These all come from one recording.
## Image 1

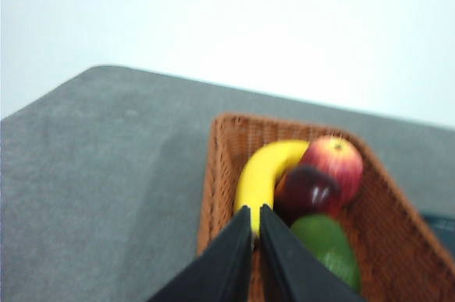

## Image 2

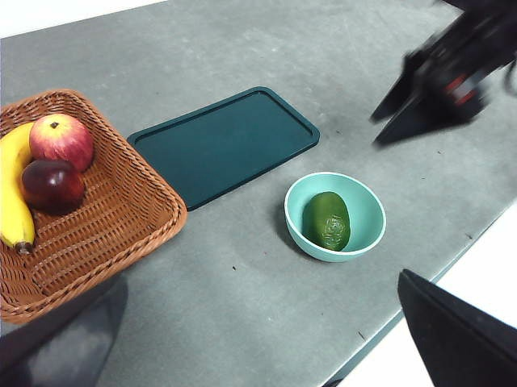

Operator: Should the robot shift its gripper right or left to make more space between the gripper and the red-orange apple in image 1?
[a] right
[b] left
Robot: b
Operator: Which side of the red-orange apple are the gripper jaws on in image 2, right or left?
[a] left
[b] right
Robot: b
